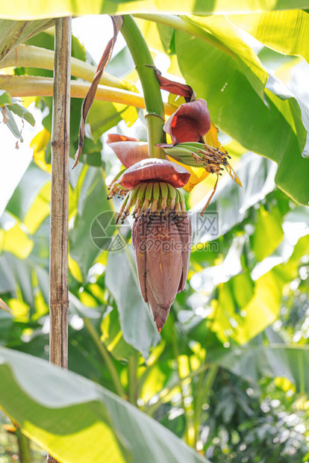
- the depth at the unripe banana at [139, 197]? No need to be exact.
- It's 124 cm away.
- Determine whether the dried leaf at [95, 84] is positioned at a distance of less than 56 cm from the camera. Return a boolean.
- False
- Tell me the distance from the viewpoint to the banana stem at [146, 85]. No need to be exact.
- 129 cm.
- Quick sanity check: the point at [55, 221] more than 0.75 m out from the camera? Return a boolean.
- True
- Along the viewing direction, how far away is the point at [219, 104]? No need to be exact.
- 176 cm or so.
